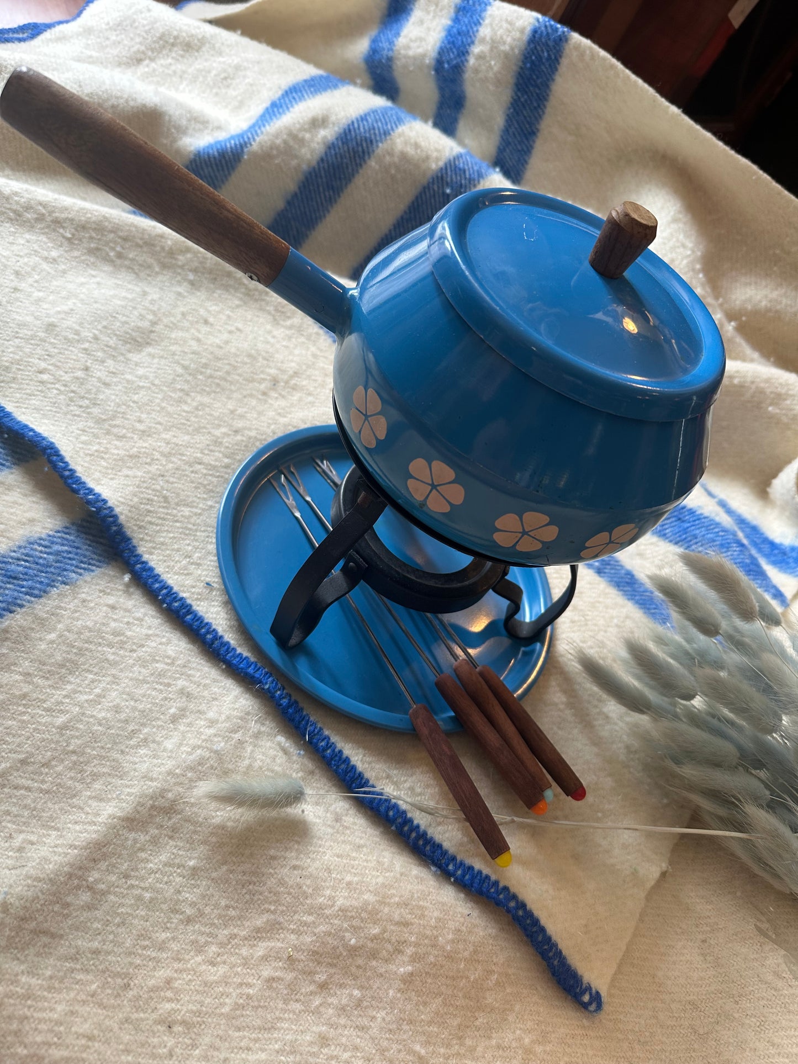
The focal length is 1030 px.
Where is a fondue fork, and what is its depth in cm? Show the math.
Pixel: (429, 733)
Opposite edges: (273, 475), (508, 864)
Apparent size = sqrt((508 - 273)^2 + (864 - 475)^2) = 454 px
Physical size: about 25.4 cm
Distance from the camera = focal length * physical size / apparent size = 1030 * 25.4 / 454 = 57.6 cm
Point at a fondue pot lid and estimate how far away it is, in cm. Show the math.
Pixel: (576, 306)
Opposite edges: (435, 216), (716, 395)
Apparent size = sqrt((716 - 435)^2 + (395 - 216)^2) = 333 px
Physical size: about 15.7 cm
Distance from the camera = focal length * physical size / apparent size = 1030 * 15.7 / 333 = 48.6 cm
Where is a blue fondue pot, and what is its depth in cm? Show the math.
Pixel: (524, 383)
Opposite edges: (346, 294), (700, 472)
Apparent size = sqrt((700 - 346)^2 + (472 - 294)^2) = 396 px
Physical size: about 18.9 cm
Distance from the camera = focal length * physical size / apparent size = 1030 * 18.9 / 396 = 49.2 cm
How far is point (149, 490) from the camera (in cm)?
65.8
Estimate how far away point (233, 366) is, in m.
0.753
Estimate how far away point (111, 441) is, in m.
0.667
